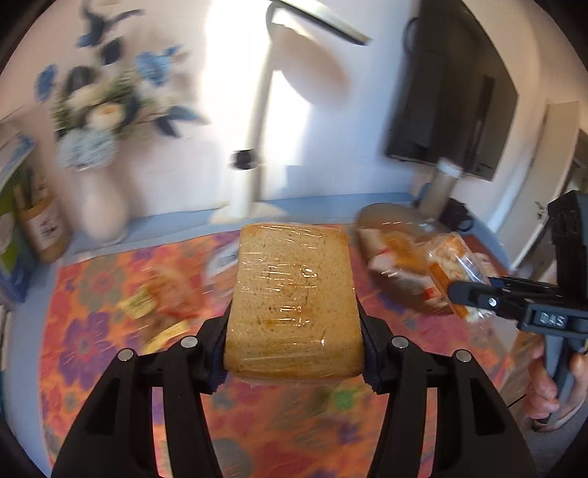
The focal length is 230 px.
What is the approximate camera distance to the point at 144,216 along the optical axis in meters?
0.404

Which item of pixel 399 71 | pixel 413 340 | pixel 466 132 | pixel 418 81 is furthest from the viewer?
pixel 466 132

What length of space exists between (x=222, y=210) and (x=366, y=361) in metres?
0.409

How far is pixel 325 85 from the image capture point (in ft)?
1.273

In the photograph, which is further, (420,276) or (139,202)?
(139,202)

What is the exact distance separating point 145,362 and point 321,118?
1.651 ft

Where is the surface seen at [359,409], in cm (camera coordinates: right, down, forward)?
(7.4, 19.0, 20.0)

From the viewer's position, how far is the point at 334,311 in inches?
3.49

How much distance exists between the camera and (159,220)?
406mm

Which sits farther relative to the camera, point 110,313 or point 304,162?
point 304,162

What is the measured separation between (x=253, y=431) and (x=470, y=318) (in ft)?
0.734

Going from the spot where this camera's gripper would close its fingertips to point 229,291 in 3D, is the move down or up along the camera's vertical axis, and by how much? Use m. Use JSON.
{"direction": "down", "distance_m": 0.025}

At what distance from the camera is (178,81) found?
27.3 cm

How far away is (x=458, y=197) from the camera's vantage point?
3.410ft

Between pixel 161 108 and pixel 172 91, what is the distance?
0.115ft

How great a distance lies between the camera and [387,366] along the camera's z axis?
67 mm

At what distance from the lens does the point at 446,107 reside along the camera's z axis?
1.389ft

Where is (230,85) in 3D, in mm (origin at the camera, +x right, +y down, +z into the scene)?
(-112, -275, 318)

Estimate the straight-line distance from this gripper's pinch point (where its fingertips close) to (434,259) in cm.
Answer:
11.2

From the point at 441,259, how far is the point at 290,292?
12.8cm

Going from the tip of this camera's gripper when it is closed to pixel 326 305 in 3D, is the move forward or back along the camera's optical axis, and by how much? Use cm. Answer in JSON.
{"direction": "back", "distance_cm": 4.1}

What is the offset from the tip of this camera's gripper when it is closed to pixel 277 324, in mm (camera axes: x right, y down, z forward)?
(-6, -3, -47)

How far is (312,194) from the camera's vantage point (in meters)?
0.576

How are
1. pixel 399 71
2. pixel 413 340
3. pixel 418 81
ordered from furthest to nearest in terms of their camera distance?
pixel 399 71 → pixel 418 81 → pixel 413 340

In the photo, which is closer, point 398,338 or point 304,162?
point 398,338

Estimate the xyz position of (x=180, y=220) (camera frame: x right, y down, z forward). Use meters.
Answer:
(-0.230, -0.045, 0.418)

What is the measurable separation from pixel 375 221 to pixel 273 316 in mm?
367
